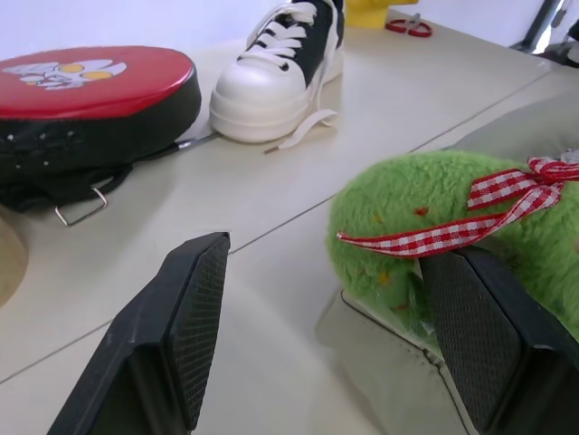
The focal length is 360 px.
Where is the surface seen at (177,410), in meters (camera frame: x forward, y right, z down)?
(0.065, -0.021, 0.035)

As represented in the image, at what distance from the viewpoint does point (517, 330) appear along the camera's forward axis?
60 millimetres

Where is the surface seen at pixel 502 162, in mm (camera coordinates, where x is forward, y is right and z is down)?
(91, 54, -15)

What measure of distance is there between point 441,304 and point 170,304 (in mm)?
64

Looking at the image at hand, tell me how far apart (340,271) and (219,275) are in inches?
1.40

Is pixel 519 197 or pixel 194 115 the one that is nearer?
pixel 519 197

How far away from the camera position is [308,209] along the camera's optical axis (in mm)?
307

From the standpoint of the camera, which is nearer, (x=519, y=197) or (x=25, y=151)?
(x=519, y=197)

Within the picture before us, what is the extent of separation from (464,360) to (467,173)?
44 mm

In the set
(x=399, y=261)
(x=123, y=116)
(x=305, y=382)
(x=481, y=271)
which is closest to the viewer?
(x=481, y=271)

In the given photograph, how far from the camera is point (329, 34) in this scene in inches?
15.47

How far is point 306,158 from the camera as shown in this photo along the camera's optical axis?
35.9 cm

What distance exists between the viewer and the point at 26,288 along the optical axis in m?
0.24

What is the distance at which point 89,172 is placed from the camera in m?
0.28

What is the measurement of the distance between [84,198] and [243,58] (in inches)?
8.12

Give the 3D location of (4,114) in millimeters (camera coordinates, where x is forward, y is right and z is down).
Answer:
(236, -192, -72)

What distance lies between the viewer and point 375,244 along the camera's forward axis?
0.09 meters

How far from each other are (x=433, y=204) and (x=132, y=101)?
258 mm

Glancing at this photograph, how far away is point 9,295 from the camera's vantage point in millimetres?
233

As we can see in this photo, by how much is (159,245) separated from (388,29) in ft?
2.10

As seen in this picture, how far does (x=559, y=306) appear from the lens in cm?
7.8

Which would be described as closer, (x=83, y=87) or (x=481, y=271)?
(x=481, y=271)

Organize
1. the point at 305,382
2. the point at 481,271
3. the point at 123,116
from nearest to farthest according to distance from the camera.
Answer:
the point at 481,271 < the point at 305,382 < the point at 123,116
